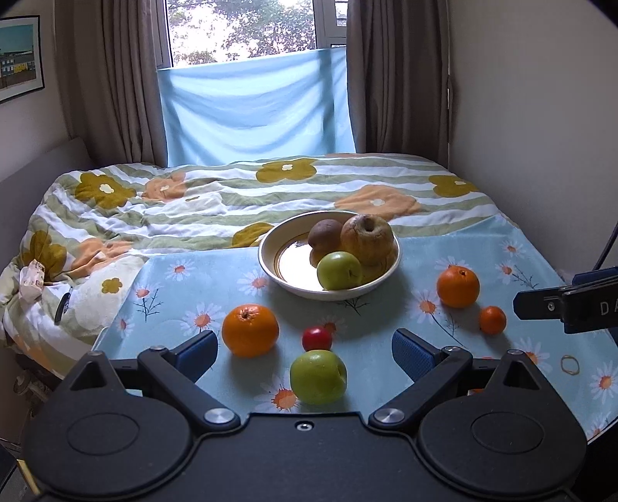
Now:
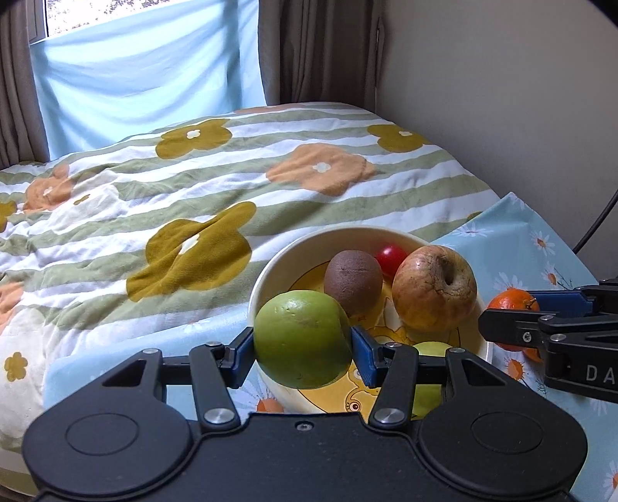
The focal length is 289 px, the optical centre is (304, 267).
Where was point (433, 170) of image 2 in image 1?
[470, 211]
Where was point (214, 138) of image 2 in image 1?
[302, 173]
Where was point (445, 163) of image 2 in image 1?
[483, 206]
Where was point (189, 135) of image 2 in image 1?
[284, 168]
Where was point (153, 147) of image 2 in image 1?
[254, 172]
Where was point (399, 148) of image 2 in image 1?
[450, 194]
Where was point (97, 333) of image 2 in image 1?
[182, 276]
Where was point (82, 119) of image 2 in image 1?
[199, 140]
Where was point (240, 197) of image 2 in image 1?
hidden
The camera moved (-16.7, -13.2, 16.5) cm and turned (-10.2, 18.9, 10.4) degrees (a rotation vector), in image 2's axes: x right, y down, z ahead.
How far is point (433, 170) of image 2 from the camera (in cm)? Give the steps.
In image 1: (470, 211)
Lens distortion: too large to triangulate
Estimated depth: about 73.5 cm
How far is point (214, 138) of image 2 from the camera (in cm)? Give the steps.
In image 1: (302, 173)
Lens distortion: too large to triangulate
Estimated depth: about 84.1 cm
